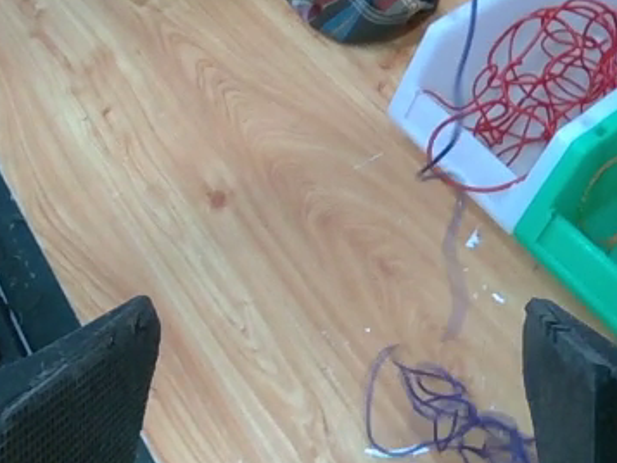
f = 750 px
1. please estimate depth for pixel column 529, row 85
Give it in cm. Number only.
49.0
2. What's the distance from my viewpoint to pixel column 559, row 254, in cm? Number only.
39.5
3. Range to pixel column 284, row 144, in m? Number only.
0.521
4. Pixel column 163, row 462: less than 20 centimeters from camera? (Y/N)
N
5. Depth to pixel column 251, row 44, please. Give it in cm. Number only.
58.1
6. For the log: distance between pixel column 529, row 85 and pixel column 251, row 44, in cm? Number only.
21.8
